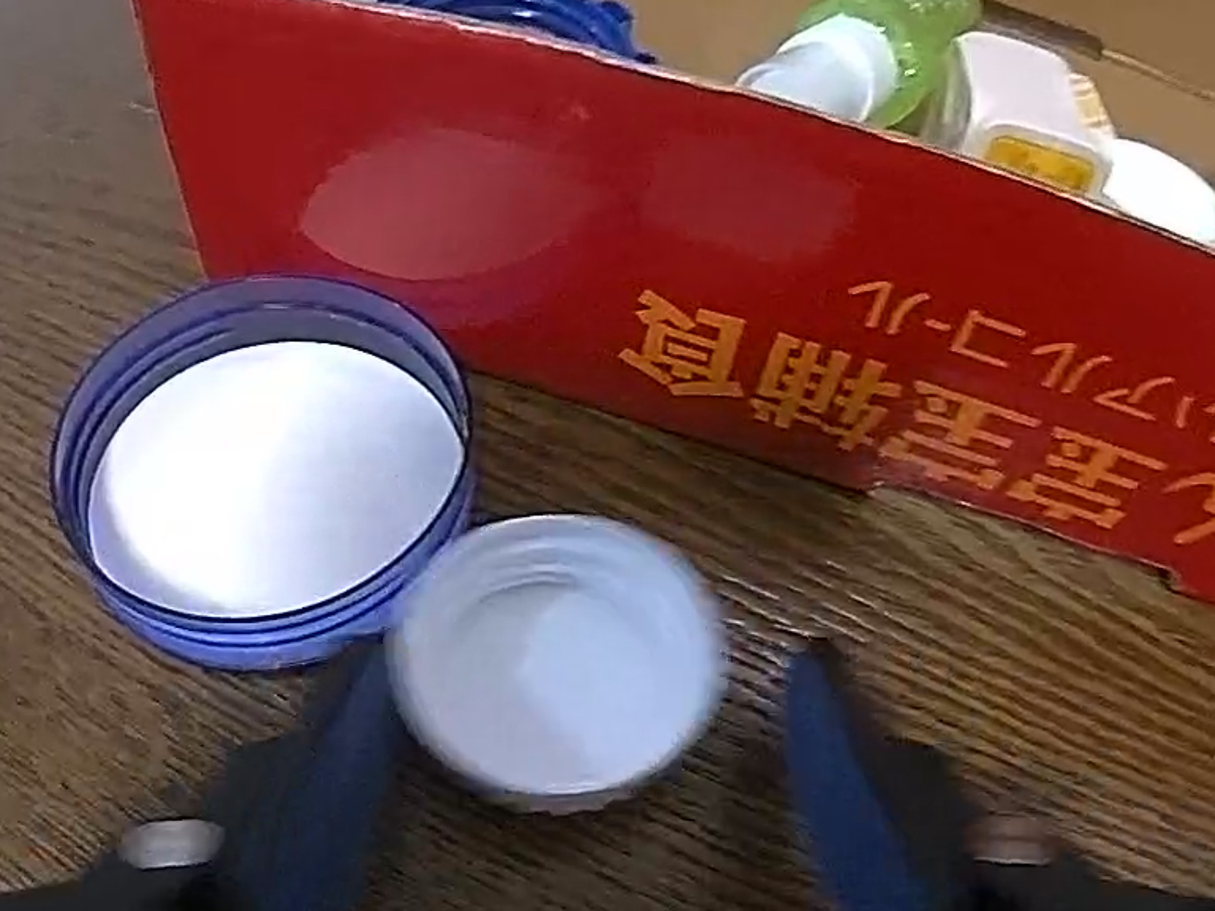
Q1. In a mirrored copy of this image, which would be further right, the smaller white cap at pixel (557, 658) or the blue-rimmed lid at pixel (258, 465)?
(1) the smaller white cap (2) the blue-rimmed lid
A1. 2

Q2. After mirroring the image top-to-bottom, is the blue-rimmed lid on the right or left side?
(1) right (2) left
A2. 2

